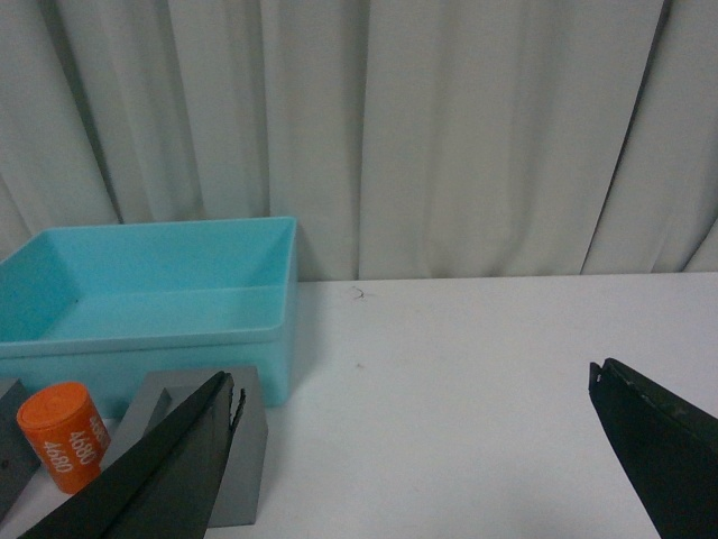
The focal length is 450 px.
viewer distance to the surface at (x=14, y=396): 13.9 in
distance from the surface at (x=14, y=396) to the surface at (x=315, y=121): 15.2 in
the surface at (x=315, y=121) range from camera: 20.0 in
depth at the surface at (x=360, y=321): 21.7 in
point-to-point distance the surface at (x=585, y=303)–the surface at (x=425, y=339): 9.0 in
